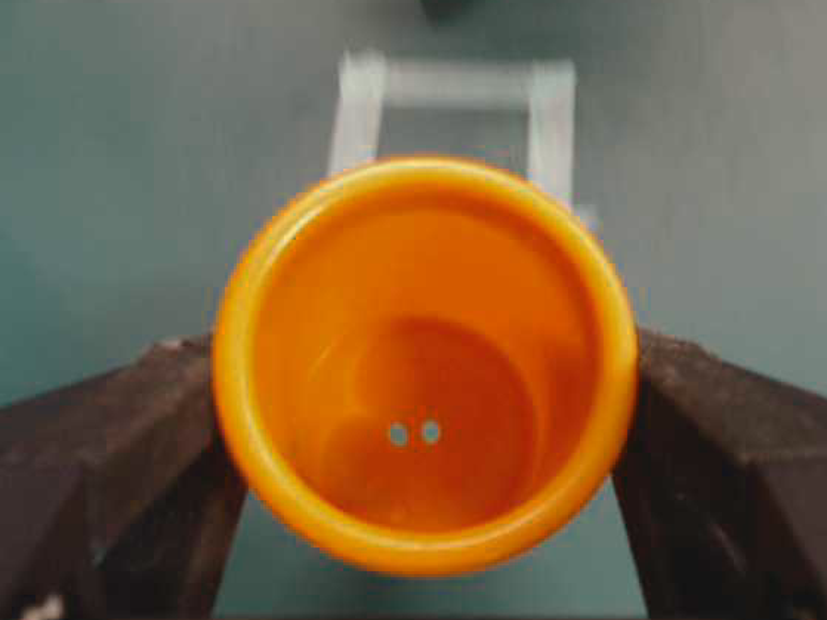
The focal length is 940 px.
the cup - width	5.5 cm
depth of the cup	15.8 cm
